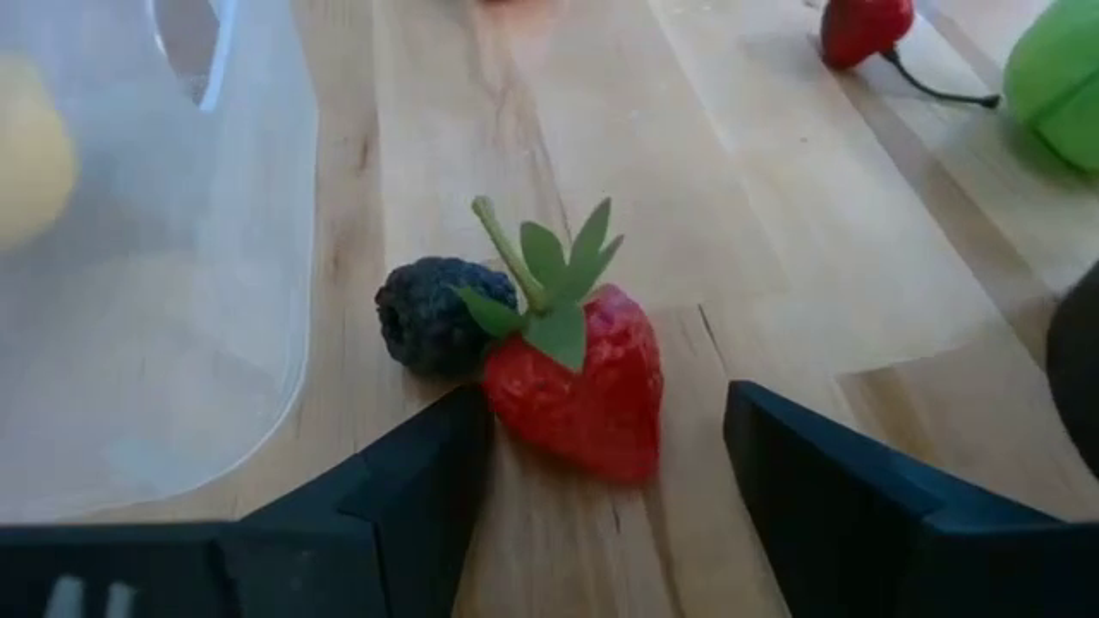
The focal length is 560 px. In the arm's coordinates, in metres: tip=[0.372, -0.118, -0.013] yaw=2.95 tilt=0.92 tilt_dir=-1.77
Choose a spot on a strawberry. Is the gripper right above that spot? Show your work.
Strawberry: at (576, 381)
Going straight down, the gripper lands at: (614, 406)
Offset right in the image ≈ -0.008 m
Offset up in the image ≈ -0.002 m
Image right, in the arm's axes = (cos(yaw), sin(yaw)) = (cos(2.95), sin(2.95)) = (-0.982, 0.190)
Image up, in the arm's axes = (-sin(yaw), cos(yaw)) = (-0.190, -0.982)
Move = offset right · image right + offset up · image up = -0.008 · (-0.982, 0.190) + (-0.002) · (-0.190, -0.982) = (0.008, 0.000) m
New position = tip + move = (0.372, -0.118) + (0.008, 0.000) = (0.380, -0.118) m
Length of the move = √(0.008² + 0.000²) = 0.008 m
Lined up (within 0.02 m)? 0.008 < 0.02, so yes
